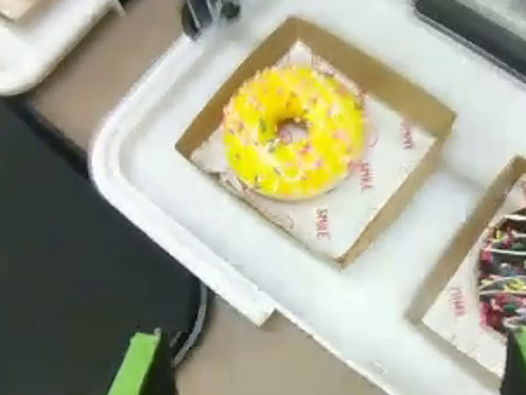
[request] Checking: how far is the yellow donut at (281, 168) from my camera right now? Answer in millimeters. No need to be exact. Digits only.
[reply] 397
[request] Is the yellow donut at (281, 168) more than 72 millimeters in width? Yes or no?
[reply] yes
[request] Estimate the distance between the camera and the white tray at (353, 307). Answer in millimeters. No need to be exact. Digits only.
[reply] 390
